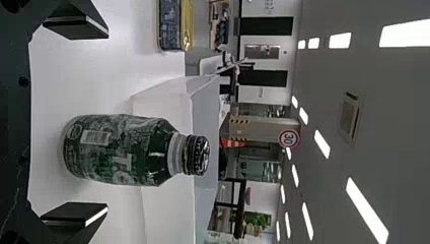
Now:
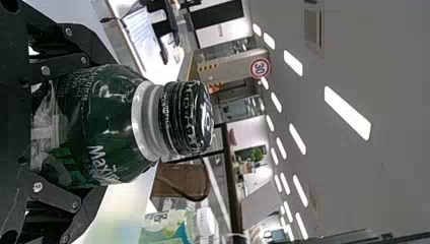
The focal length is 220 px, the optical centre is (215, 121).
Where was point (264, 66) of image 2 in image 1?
[293, 138]
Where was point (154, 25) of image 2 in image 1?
[220, 86]
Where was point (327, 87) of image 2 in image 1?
[350, 179]
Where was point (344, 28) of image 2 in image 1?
[378, 130]
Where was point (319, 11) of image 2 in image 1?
[358, 107]
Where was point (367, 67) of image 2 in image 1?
[395, 173]
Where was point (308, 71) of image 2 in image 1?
[335, 157]
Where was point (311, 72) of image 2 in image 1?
[338, 159]
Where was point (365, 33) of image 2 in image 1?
[398, 141]
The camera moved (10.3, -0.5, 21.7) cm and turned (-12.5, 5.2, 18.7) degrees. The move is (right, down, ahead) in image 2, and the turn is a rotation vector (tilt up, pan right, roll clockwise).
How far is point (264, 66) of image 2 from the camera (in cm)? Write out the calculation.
Match in image 1: (293, 138)
Lens distortion: small
Without the rotation = (293, 138) rotated by (12.5, -5.2, -18.7) degrees = (266, 68)
Disparity in x = 266 - 264 = 2 px, too small to triangulate
Depth ≈ 500.7 cm
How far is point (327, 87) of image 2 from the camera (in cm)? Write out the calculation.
Match in image 1: (350, 179)
Lens distortion: small
Without the rotation = (350, 179) rotated by (12.5, -5.2, -18.7) degrees = (326, 89)
Disparity in y = 89 - 87 = 2 px, too small to triangulate
Depth ≈ 387.0 cm
